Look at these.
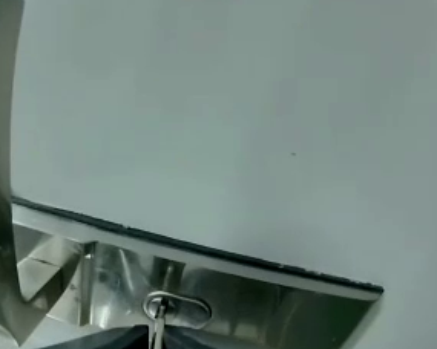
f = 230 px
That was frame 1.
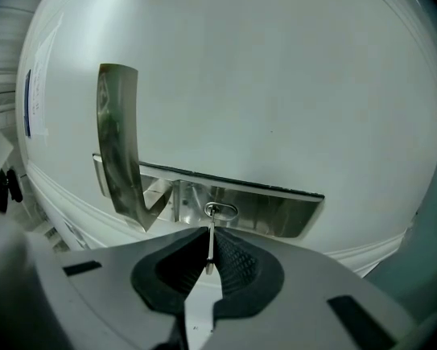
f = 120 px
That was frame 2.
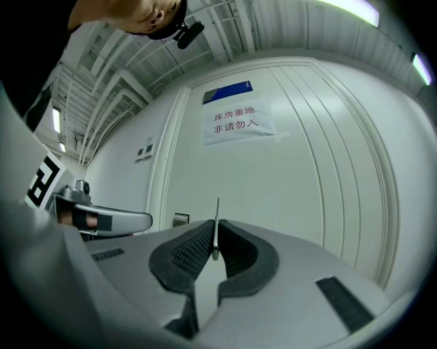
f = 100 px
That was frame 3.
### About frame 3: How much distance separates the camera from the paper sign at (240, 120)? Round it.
about 40 centimetres

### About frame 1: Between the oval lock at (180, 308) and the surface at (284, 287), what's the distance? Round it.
about 6 centimetres

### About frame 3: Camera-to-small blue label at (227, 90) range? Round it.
about 50 centimetres

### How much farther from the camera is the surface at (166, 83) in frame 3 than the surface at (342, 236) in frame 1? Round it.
85 centimetres

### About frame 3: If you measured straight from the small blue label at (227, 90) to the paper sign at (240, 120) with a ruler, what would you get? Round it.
about 26 centimetres

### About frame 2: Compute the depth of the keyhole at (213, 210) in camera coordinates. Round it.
about 13 centimetres

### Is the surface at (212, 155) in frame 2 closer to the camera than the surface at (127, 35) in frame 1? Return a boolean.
false

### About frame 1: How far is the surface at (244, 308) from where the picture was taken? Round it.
about 11 centimetres

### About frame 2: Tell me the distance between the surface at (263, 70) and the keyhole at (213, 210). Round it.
about 15 centimetres

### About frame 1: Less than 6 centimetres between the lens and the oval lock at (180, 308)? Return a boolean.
false

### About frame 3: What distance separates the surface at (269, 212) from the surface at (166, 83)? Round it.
about 162 centimetres

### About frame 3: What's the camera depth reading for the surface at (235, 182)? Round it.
about 33 centimetres

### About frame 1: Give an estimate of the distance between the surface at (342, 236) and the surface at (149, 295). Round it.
about 11 centimetres

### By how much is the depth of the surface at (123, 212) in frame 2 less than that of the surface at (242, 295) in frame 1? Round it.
4 centimetres

